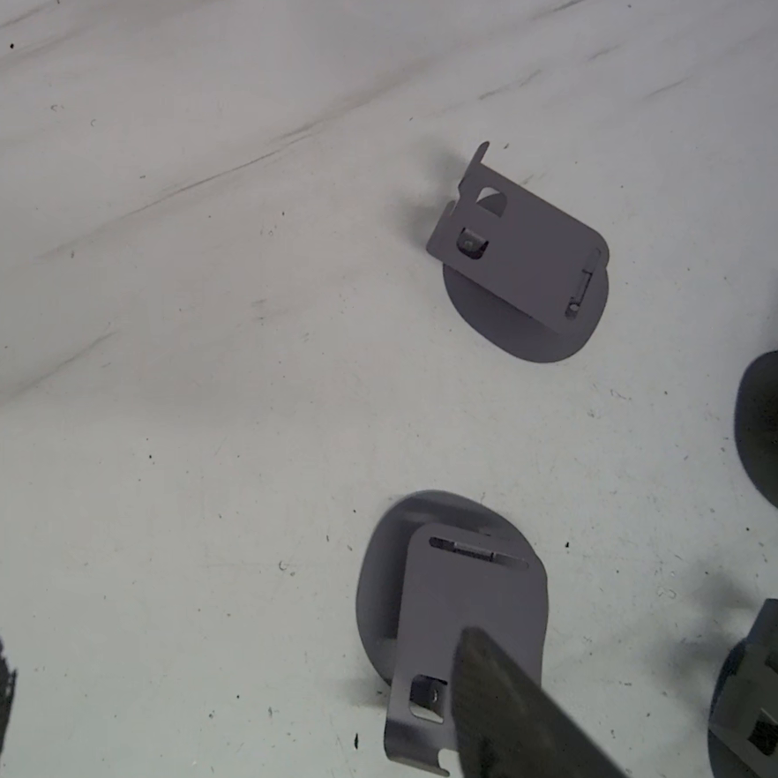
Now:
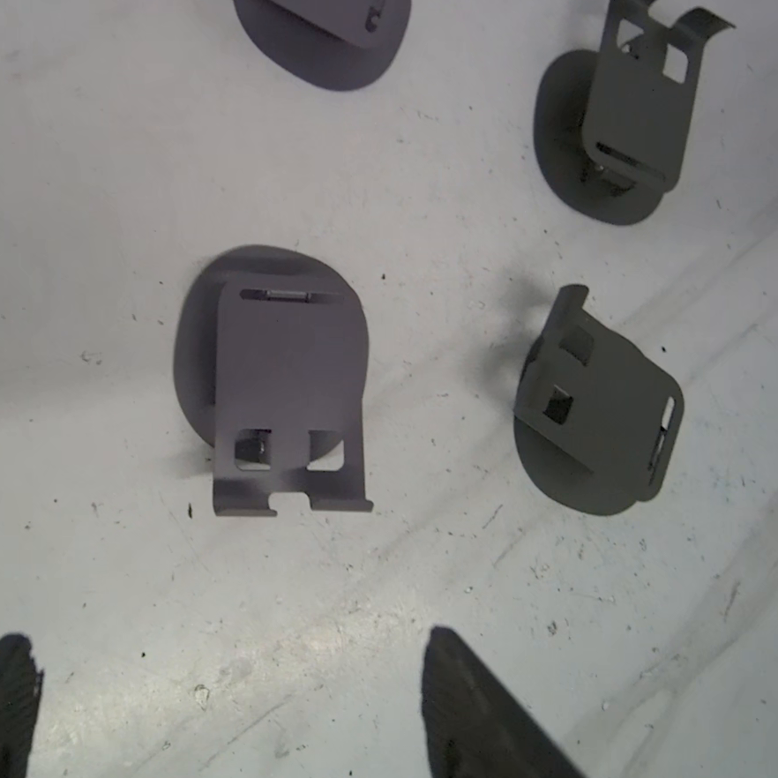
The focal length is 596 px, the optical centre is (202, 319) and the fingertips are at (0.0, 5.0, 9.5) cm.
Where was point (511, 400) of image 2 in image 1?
[704, 708]
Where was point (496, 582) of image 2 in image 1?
out of view
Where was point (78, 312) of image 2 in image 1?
[280, 524]
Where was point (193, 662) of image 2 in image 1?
out of view
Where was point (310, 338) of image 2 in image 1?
[491, 596]
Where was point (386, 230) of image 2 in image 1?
[573, 499]
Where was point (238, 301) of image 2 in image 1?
[427, 547]
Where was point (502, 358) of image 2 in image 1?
[695, 658]
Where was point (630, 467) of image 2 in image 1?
out of view
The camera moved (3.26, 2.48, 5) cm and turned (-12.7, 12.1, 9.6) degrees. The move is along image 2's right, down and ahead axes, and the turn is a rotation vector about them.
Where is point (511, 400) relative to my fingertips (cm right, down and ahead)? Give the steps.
Match in image 1: (704, 708)
Lens distortion: small, but non-square pixels can throw off triangulation
Estimated depth ≈ 27.0 cm
Right of the camera ≈ 13.9 cm
Down from the camera ≈ 3.4 cm
From the fingertips = (right, down, depth) − fingertips = (13.9, 3.4, 27.0) − (0.0, 5.0, 9.5) = (13.9, -1.6, 17.5) cm
Would the fingertips close on that exact spot? no
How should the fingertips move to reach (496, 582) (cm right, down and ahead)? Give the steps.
Match in image 1: out of view, so can't triangulate
Estimated depth ≈ 25.9 cm
Right of the camera ≈ 12.7 cm
Down from the camera ≈ 10.7 cm
From the fingertips = (right, down, depth) − fingertips = (12.7, 10.7, 25.9) − (0.0, 5.0, 9.5) = (12.7, 5.7, 16.4) cm
Would the fingertips close on that exact spot? no
